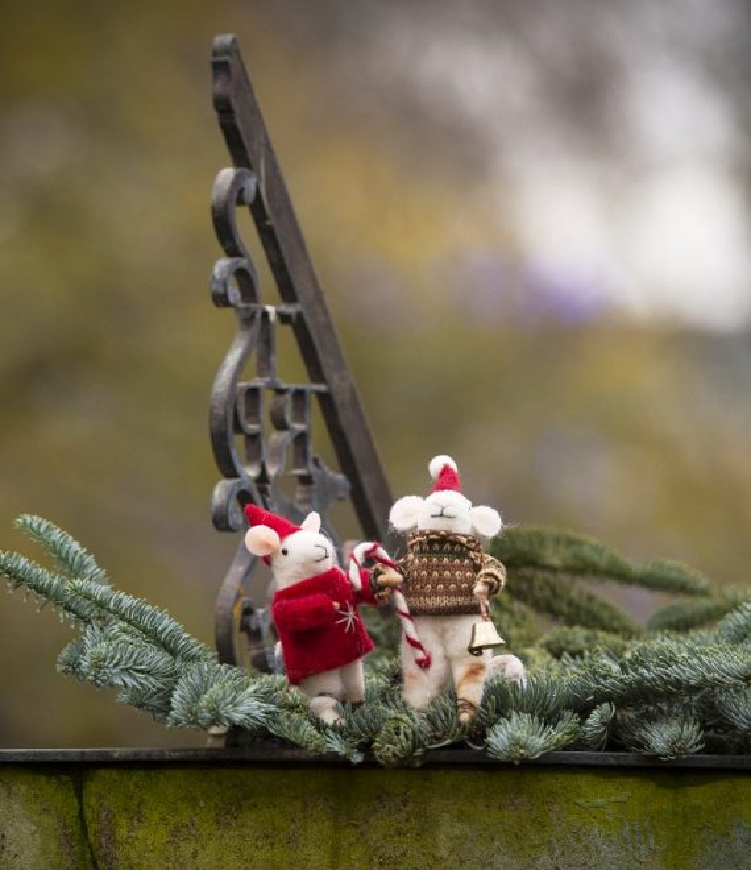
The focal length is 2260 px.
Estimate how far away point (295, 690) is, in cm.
115.6
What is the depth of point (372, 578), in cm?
114.8
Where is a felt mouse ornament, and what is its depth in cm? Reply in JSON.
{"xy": [447, 591], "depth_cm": 113.6}
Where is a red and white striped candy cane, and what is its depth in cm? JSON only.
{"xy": [395, 593], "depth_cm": 114.4}
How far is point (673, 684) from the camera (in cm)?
110.2
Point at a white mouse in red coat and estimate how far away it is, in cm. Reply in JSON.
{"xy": [314, 610], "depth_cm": 114.3}
